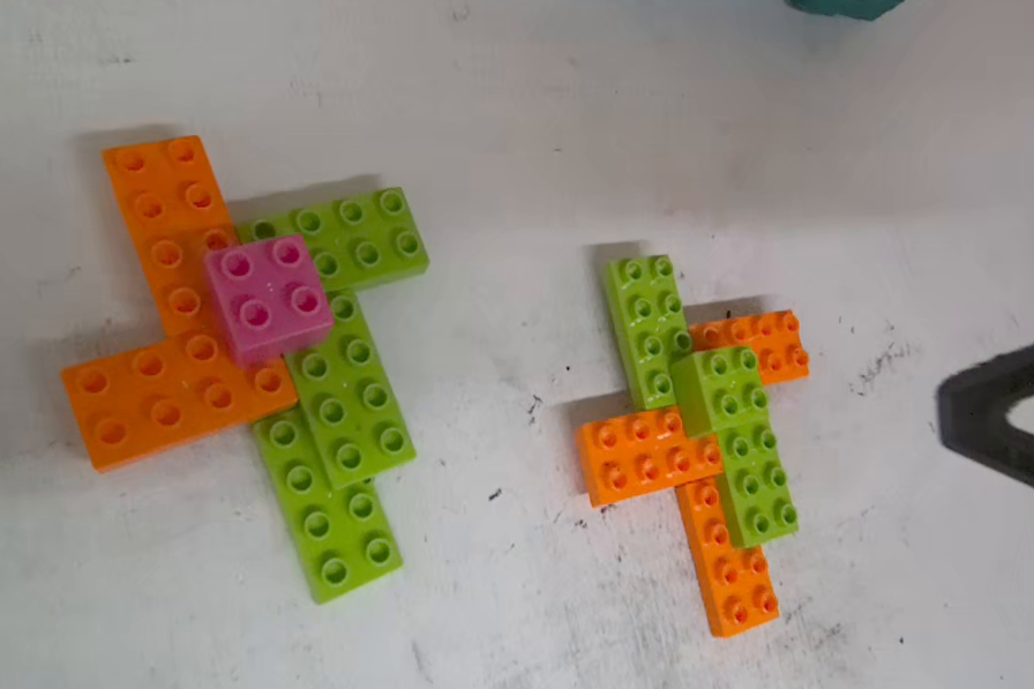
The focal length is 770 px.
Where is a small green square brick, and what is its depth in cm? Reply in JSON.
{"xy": [338, 525], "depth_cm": 27.1}
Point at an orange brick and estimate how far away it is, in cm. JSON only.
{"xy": [731, 573], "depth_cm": 33.3}
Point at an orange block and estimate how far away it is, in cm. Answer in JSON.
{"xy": [637, 452], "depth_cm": 31.9}
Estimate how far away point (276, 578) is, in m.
0.27
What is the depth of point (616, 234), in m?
0.36
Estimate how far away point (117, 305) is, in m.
0.27
